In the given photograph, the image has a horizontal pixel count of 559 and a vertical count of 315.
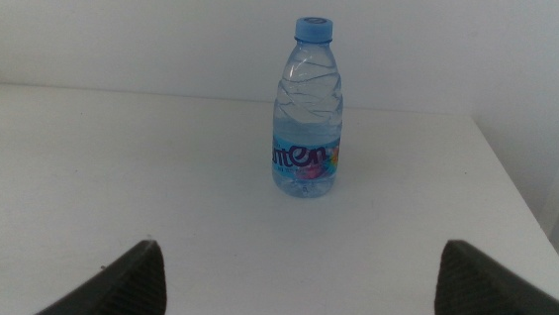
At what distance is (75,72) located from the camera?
639 mm

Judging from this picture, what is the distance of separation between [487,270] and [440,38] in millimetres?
541

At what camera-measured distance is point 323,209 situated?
426mm

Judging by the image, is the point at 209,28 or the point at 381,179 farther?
the point at 209,28

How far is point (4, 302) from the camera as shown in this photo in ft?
1.015

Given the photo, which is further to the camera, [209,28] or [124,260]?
[209,28]

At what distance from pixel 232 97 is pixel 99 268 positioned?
352 millimetres

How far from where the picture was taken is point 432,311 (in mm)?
326

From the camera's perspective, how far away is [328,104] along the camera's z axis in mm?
397

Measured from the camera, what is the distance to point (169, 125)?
56.3 centimetres

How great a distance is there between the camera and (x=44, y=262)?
1.136 ft

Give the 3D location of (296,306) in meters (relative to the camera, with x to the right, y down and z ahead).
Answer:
(0.012, 0.107, 0.323)

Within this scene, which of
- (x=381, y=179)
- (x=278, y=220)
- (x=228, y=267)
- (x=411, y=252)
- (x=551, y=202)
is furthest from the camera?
(x=551, y=202)

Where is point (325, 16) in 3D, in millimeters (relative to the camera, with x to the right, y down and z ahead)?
(58, -181, 577)

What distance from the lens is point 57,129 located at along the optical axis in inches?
21.11

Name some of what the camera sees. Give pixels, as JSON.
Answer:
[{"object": "small water bottle", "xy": [307, 110]}]

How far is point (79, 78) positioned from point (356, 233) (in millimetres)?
470

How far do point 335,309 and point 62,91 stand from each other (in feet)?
1.683
